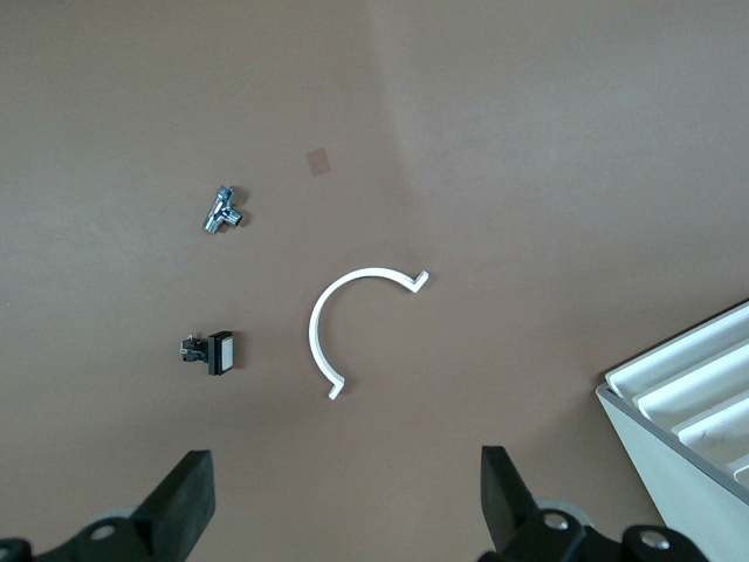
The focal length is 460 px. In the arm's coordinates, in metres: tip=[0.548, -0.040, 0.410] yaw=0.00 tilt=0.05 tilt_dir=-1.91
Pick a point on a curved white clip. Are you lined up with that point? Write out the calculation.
Curved white clip: at (372, 272)
Going straight down, the gripper lands at: (375, 291)
Offset right in the image ~ -0.003 m
Offset up in the image ~ 0.025 m
Image right, in the arm's axes = (cos(yaw), sin(yaw)) = (cos(0.00), sin(0.00)) = (1.000, 0.000)
Image up, in the arm's axes = (-sin(yaw), cos(yaw)) = (0.000, 1.000)
Move = offset right * image right + offset up * image up = -0.003 * (1.000, 0.000) + 0.025 * (0.000, 1.000) = (-0.003, 0.025) m
Goal = tip + move = (0.548, -0.040) + (-0.003, 0.025) = (0.545, -0.015) m
Length of the move = sqrt((-0.003)**2 + 0.025**2) = 0.025 m
Lined up (within 0.02 m)? 0.025 >= 0.02, so no
